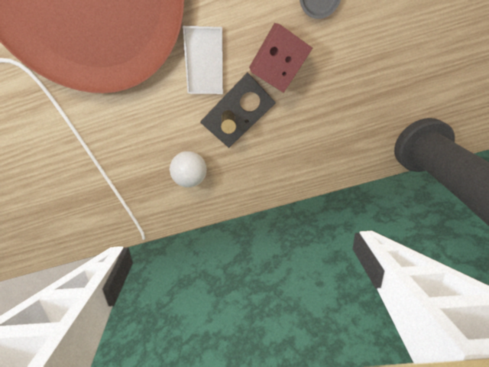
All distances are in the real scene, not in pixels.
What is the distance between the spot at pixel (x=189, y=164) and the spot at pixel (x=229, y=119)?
9.2 cm.

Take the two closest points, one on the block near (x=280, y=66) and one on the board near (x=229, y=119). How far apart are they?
0.6 cm.

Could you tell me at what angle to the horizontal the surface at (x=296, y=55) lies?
1 degree.

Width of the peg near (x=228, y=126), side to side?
2.0 cm.

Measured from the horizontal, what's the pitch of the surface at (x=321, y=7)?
2 degrees.

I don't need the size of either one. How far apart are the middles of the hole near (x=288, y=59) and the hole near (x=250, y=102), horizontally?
7.8 cm.

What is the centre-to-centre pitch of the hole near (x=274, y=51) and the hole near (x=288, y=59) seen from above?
2.1 cm.

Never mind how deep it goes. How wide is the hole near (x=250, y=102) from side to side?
3.0 cm.

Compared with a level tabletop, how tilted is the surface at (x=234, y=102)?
0 degrees.

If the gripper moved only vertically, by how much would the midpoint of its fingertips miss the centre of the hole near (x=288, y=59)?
7.8 cm.

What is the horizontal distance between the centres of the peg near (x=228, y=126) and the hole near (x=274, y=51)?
11.1 cm.

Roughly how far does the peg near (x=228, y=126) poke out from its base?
4.5 cm.

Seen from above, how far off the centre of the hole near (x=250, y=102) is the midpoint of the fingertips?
5.3 cm.

